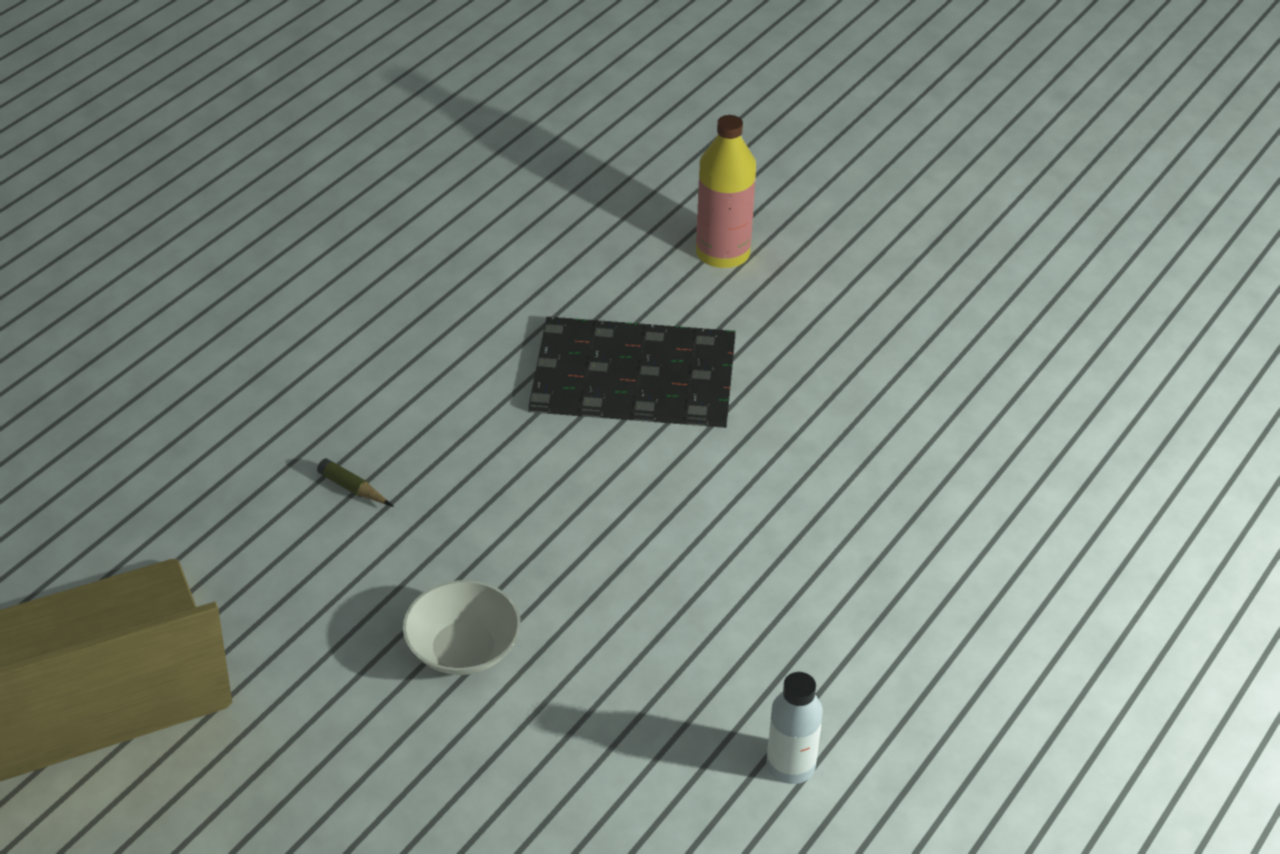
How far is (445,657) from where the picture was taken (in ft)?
6.583

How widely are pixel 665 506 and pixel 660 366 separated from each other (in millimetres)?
212

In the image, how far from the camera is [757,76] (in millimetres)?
2750

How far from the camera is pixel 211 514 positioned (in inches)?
84.53

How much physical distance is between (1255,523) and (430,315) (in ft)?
3.173

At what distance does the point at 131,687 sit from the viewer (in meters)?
1.854

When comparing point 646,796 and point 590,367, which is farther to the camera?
point 590,367

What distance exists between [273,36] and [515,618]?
1151 mm

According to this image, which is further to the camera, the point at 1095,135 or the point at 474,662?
the point at 1095,135

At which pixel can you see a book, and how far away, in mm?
(634, 372), 2301 mm

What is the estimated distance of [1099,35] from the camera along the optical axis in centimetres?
283.5

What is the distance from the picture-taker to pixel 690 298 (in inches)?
95.00

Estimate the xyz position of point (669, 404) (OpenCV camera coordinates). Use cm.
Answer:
(3.3, -2.5, 226.4)

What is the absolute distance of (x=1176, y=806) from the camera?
1.896m

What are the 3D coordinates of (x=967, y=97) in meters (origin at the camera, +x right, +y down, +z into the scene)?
(0.444, -0.447, 2.721)

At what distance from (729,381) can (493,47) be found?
0.753 m

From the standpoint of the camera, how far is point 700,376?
229.8 centimetres

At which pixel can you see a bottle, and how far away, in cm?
[726, 197], 237.9 cm

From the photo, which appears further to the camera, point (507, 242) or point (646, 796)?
point (507, 242)
